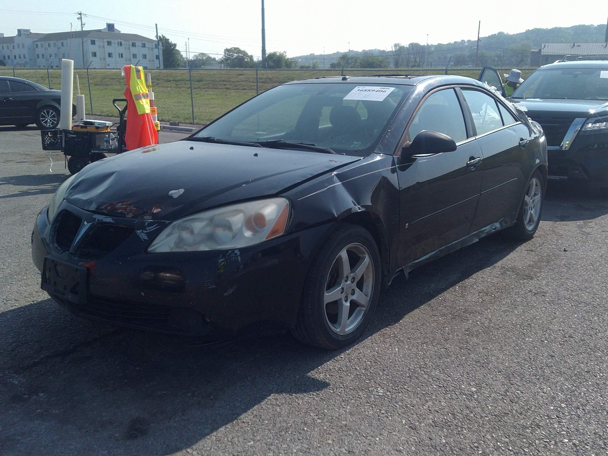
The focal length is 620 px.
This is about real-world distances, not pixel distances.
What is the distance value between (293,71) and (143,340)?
726 inches

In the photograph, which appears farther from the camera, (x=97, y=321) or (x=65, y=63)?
(x=65, y=63)

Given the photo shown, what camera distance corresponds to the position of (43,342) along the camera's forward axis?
3.63 metres

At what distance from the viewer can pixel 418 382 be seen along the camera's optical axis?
3.23 meters

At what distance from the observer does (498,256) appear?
555 centimetres

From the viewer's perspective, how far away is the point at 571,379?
3270 mm

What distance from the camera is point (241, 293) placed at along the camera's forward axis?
3.02 meters

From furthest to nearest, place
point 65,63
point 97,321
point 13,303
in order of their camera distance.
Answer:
point 65,63 → point 13,303 → point 97,321

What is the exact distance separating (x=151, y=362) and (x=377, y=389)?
4.04 ft

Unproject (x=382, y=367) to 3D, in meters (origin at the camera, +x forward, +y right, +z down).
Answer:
(3.39, 0.43, 0.76)

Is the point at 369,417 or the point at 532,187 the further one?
the point at 532,187

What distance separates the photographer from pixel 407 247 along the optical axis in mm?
4095

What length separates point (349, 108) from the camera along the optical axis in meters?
4.41

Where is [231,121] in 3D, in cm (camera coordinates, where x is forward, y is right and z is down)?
(490, -57, -84)

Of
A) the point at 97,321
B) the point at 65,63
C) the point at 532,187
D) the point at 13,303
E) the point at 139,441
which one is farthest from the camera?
the point at 65,63

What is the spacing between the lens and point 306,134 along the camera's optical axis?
4324mm

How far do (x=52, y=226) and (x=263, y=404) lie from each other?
5.23ft

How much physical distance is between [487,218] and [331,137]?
169cm

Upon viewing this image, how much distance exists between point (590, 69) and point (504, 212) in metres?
5.22

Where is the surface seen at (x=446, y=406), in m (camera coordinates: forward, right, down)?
(2.99, 0.68, 0.86)

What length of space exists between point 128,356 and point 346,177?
62.1 inches

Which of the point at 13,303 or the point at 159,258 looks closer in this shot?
the point at 159,258

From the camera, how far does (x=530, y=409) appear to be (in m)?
2.97
